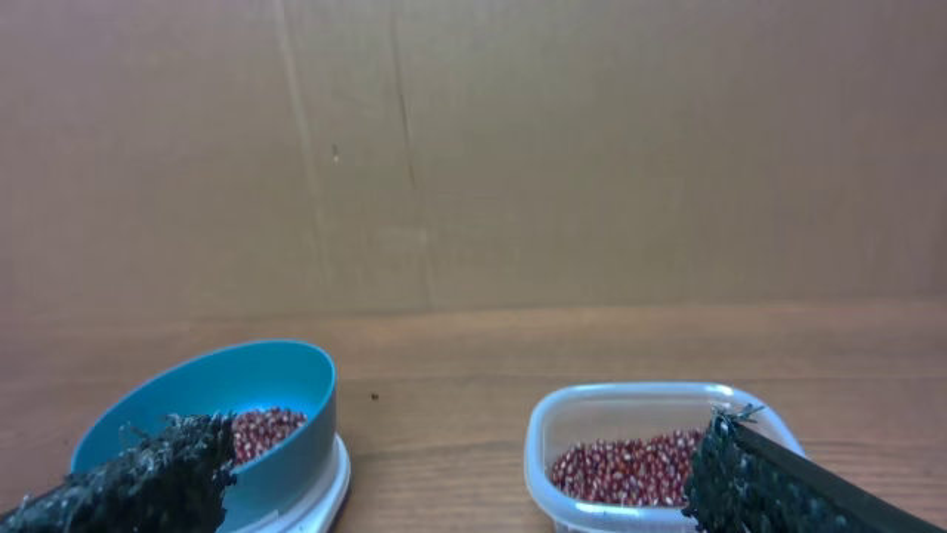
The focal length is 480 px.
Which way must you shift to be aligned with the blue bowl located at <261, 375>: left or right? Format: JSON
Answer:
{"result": "left"}
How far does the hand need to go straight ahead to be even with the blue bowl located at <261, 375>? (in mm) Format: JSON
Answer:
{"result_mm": 262}
